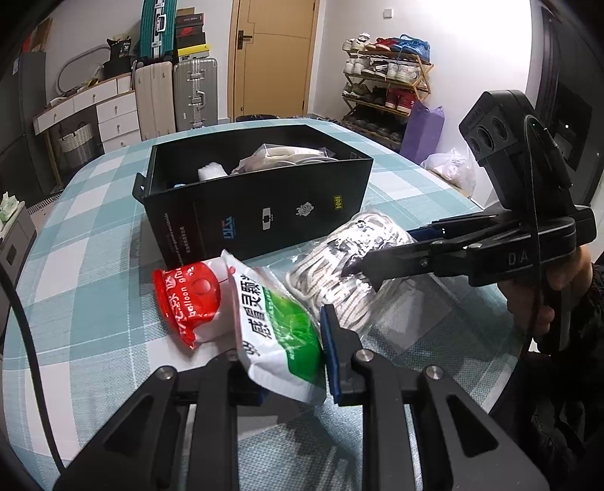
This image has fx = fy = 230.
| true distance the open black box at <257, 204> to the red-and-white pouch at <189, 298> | 76 mm. |
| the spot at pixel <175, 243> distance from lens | 138 mm. |
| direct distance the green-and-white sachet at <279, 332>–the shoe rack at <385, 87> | 1888 mm. |
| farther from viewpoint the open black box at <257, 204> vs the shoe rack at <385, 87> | The shoe rack. |
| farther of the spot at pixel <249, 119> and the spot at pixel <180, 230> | The spot at pixel <249, 119>. |
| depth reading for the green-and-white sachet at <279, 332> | 89 mm. |
